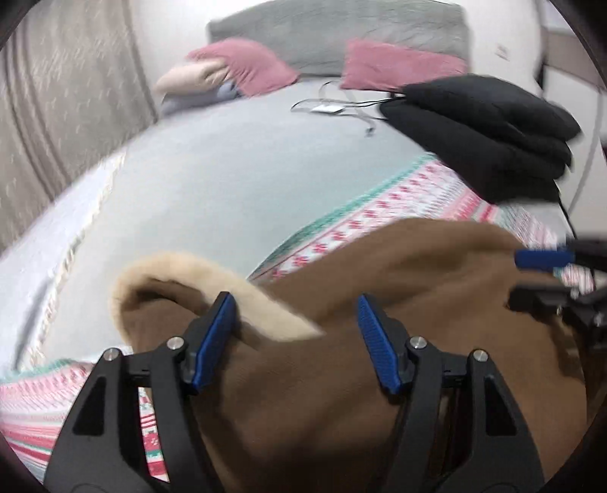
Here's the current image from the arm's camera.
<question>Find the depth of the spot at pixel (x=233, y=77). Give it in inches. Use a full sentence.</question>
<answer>The spot at pixel (x=233, y=77) is at a depth of 41.4 inches.</answer>
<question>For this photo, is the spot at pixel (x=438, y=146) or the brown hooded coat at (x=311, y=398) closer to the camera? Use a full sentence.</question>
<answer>Depth-wise, of the spot at pixel (x=438, y=146) and the brown hooded coat at (x=311, y=398), the nearer is the brown hooded coat at (x=311, y=398).</answer>
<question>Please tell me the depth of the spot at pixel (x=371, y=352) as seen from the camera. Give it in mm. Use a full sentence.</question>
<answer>From the viewpoint of this photo, the spot at pixel (x=371, y=352) is 88 millimeters away.</answer>
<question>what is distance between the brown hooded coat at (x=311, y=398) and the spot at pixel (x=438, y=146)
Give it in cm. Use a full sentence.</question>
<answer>Measured in 3D, the distance from the brown hooded coat at (x=311, y=398) to the spot at pixel (x=438, y=146) is 52.2 centimeters.</answer>
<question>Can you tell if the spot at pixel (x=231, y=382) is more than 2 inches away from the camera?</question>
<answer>yes</answer>
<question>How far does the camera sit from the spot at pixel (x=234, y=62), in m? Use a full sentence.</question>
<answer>The depth of the spot at pixel (x=234, y=62) is 1.024 meters.</answer>
